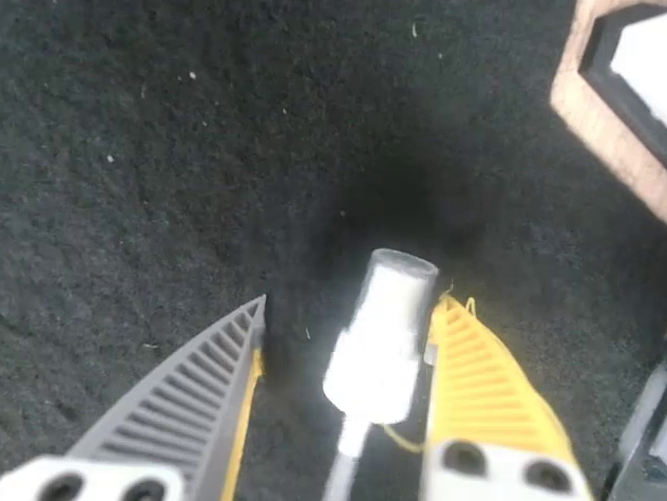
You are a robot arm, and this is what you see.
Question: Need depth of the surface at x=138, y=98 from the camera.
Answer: About 137 millimeters

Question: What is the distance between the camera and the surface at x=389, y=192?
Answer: About 138 millimeters

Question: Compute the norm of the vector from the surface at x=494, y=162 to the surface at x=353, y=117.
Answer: About 41 millimeters

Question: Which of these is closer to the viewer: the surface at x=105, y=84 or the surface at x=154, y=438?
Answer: The surface at x=154, y=438

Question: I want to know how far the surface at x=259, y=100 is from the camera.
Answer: About 134 millimeters

